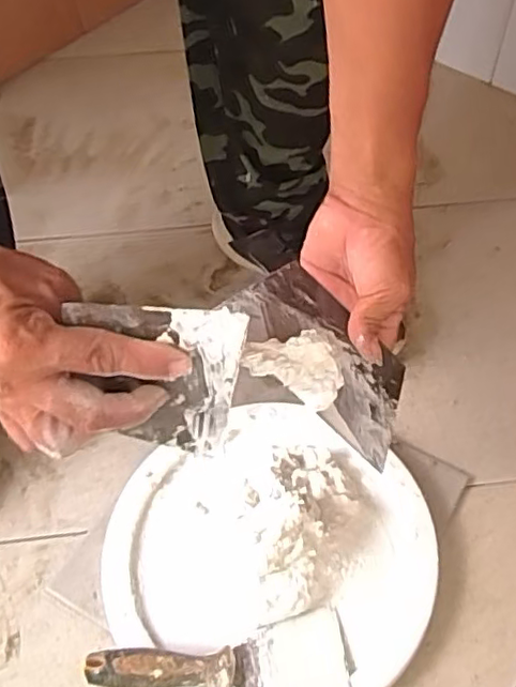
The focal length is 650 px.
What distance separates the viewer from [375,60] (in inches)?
15.04

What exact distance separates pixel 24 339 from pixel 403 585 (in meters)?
0.408

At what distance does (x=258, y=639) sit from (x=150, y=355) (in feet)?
1.067

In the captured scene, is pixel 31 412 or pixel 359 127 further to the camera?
pixel 359 127

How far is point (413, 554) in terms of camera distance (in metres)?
0.588

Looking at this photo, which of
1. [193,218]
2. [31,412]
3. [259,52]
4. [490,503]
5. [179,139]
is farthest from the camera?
[179,139]

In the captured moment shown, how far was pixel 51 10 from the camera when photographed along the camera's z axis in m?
1.128

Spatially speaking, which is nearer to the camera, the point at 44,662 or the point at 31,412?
the point at 31,412

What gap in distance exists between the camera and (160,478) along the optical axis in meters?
0.646

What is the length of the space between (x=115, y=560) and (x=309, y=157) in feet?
1.416

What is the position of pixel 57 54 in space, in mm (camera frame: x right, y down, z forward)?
(-336, -487, 1157)

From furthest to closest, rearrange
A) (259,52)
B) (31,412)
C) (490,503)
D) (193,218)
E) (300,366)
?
(193,218)
(490,503)
(259,52)
(300,366)
(31,412)

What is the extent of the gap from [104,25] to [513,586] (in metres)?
1.113

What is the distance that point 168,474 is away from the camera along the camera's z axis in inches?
25.58

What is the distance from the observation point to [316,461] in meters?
0.635

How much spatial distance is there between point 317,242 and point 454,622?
371 mm

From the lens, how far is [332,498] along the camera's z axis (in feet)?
1.990

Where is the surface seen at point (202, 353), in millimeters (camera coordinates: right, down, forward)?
(-30, 6, 359)

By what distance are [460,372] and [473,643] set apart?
0.289 m

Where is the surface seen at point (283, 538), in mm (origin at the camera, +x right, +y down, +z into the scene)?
(22, 167, 551)

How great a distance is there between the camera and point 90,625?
58.9cm

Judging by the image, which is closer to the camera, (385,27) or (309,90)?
(385,27)

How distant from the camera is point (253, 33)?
0.552 m
